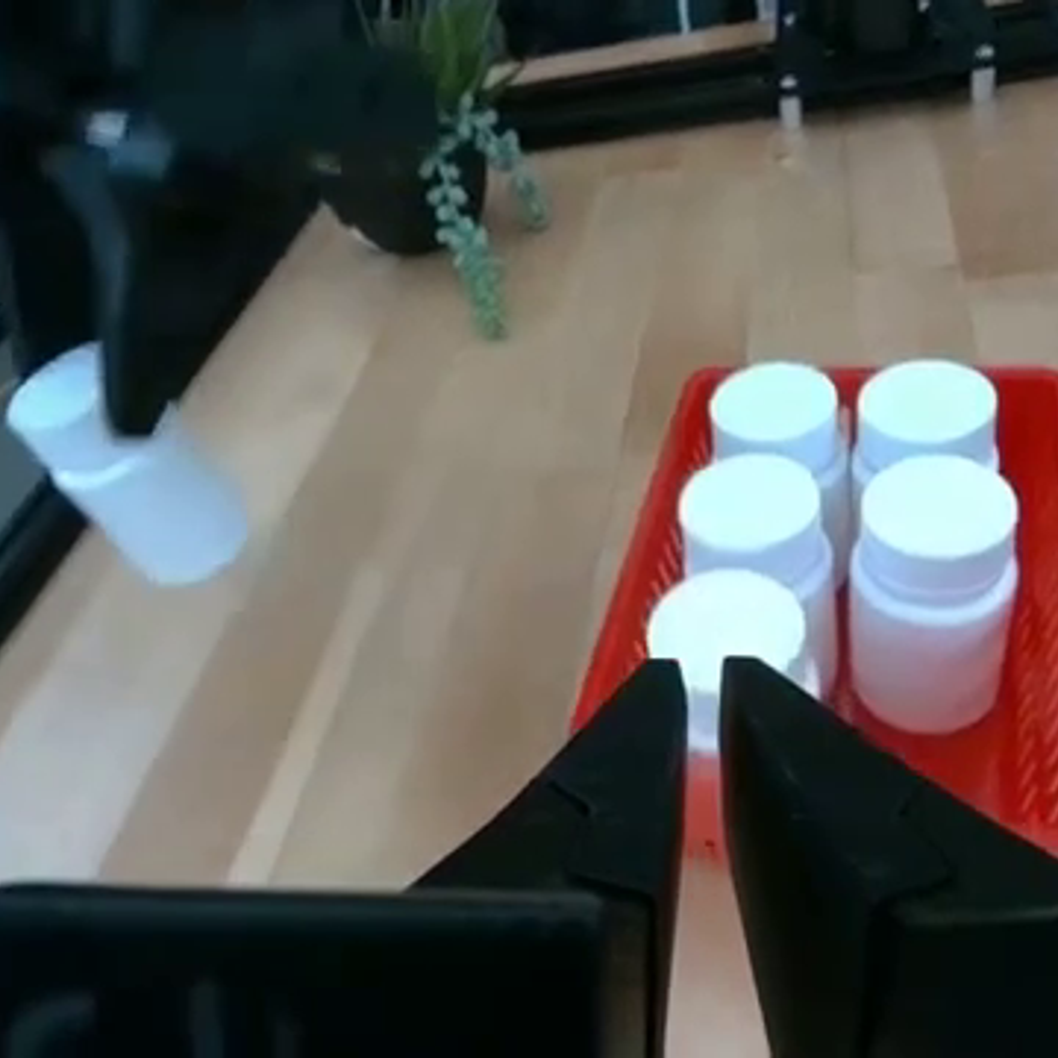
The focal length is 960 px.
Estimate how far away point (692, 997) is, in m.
0.233
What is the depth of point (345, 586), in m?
0.364
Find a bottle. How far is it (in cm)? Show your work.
Position in the image: (142, 483)
Endpoints: (37, 372), (222, 565)
Size in the image = sqrt((222 - 37)^2 + (565 - 372)^2) = 267 px
Actual size ≈ 7.9 cm
Distance = focal length * actual size / size in the image = 960 * 7.9 / 267 = 28.4 cm
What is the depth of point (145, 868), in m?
0.292
